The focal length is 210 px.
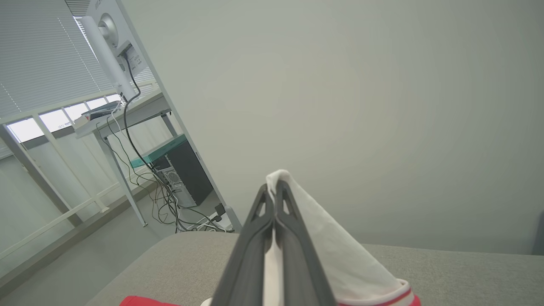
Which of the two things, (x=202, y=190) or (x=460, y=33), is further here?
(x=202, y=190)

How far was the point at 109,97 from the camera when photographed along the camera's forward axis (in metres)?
1.57

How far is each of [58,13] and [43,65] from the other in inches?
16.23

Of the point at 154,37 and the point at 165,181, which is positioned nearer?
the point at 154,37

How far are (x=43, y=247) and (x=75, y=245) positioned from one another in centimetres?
16.8

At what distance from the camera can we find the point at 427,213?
0.51 metres

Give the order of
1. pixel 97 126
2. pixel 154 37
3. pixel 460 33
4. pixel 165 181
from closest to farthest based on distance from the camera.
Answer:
pixel 460 33 < pixel 154 37 < pixel 97 126 < pixel 165 181

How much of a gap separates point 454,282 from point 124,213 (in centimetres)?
183.6

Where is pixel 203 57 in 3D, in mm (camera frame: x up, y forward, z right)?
(236, 522, -167)

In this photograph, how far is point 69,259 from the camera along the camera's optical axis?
1199 mm

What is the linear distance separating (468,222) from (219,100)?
2.269 ft

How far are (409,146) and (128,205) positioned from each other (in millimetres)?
1822

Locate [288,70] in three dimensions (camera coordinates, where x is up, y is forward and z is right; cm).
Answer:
(18.0, 46.7, 4.2)

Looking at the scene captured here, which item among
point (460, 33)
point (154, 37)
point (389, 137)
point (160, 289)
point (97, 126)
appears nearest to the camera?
point (460, 33)

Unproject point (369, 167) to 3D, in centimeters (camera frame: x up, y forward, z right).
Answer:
(-4.0, 51.5, 24.6)

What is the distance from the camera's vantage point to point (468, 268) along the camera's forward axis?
10.09 inches

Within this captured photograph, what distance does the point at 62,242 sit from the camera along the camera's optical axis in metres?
1.27

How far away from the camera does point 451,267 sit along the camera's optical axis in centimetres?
26.5

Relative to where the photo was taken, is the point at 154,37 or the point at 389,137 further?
the point at 154,37

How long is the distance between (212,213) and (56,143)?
1126 millimetres

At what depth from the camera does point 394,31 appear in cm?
36.2

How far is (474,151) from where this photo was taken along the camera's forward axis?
402 millimetres

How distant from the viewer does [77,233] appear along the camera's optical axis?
1.32 metres
